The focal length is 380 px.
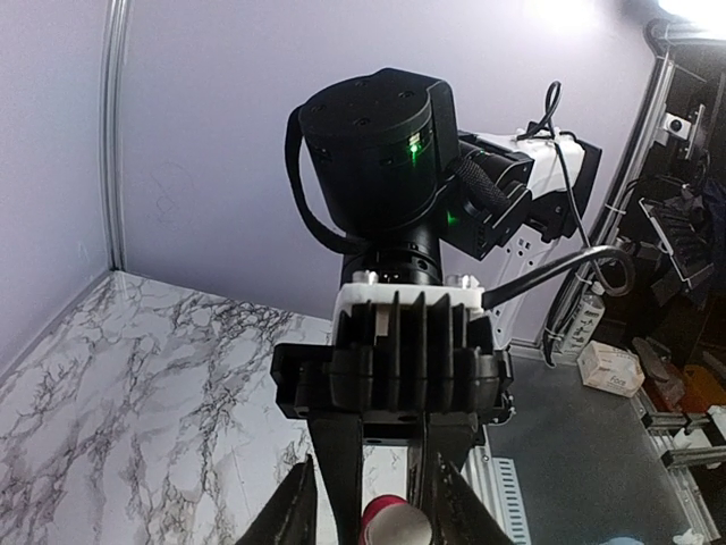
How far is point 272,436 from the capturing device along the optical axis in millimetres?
499

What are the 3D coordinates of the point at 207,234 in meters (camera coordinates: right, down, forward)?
(-0.335, -0.093, 0.735)

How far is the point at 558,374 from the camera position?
753mm

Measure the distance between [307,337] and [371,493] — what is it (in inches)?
12.78

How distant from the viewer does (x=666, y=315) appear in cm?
120.0

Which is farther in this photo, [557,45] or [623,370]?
[623,370]

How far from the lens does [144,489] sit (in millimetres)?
372

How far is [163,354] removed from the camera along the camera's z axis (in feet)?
1.876

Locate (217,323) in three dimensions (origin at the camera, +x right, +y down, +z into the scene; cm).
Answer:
(-28.5, 8.0, 67.5)

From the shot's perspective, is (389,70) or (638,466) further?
(638,466)

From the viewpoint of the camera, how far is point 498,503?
0.467m

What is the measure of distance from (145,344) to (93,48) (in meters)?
0.562

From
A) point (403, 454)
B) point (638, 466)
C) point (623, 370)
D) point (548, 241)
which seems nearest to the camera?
point (548, 241)

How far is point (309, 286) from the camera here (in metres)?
0.779

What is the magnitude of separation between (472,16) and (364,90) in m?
0.532

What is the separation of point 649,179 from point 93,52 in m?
1.077

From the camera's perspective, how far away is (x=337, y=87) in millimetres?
159

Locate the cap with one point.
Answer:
[399, 528]
